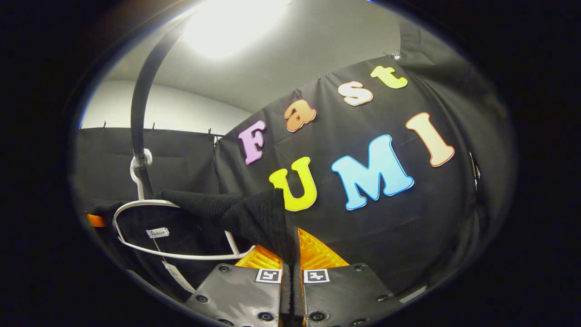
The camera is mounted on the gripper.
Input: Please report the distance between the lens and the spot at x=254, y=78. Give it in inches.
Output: Somewhere near 66.9 in.
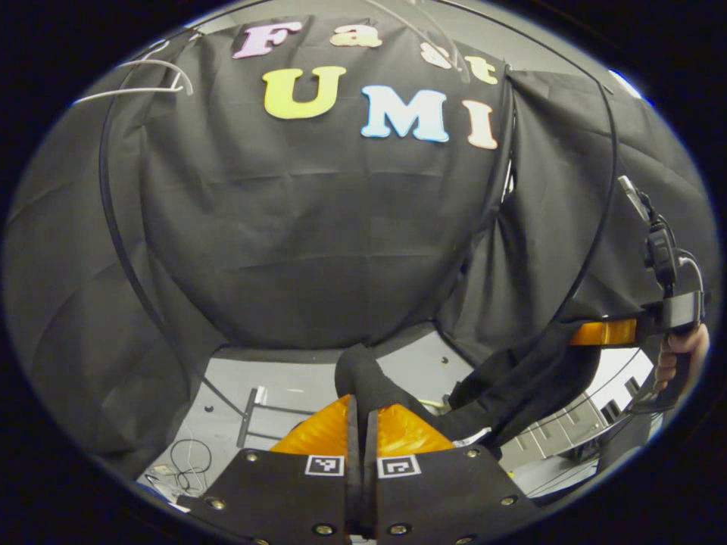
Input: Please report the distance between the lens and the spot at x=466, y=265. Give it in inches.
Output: Somewhere near 49.5 in.
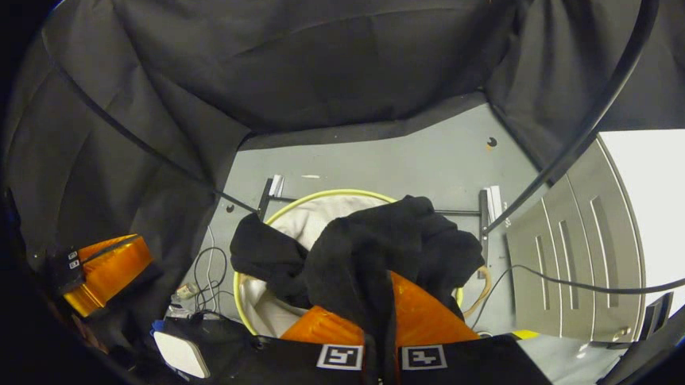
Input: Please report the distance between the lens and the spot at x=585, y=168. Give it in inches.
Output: Somewhere near 10.7 in.
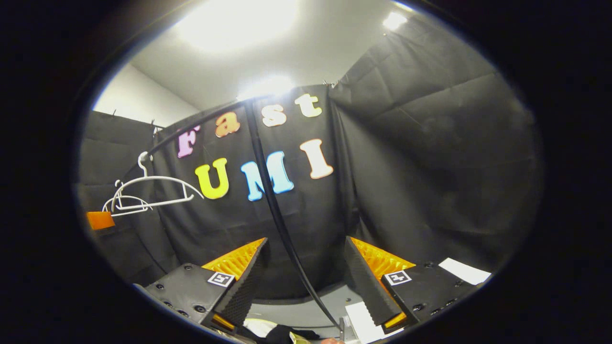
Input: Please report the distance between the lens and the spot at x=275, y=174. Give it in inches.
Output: Somewhere near 40.1 in.
